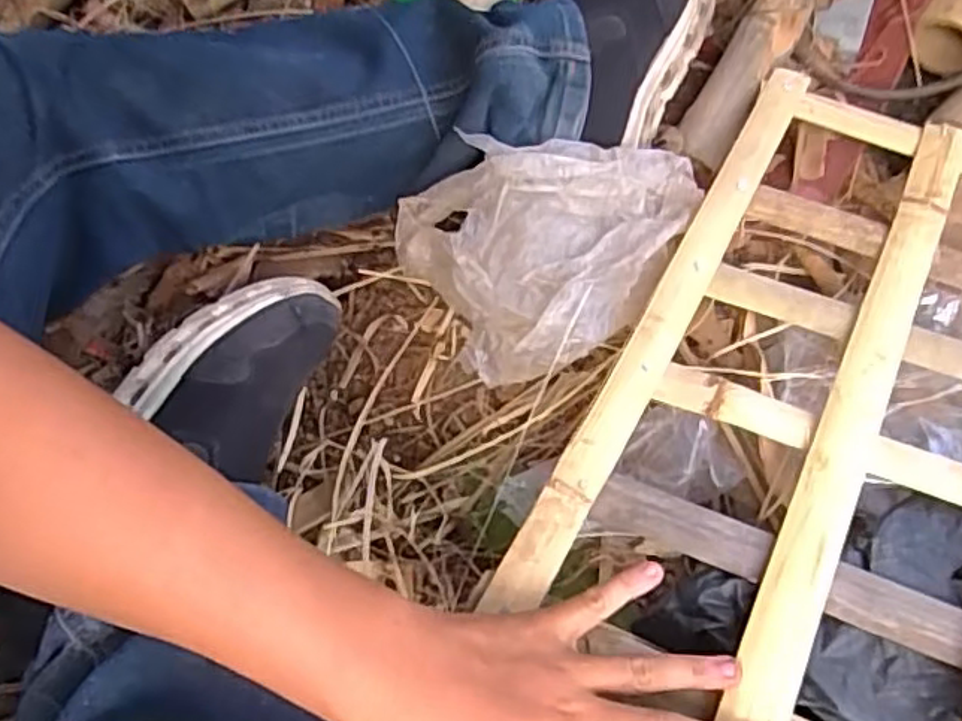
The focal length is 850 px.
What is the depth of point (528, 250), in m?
0.509
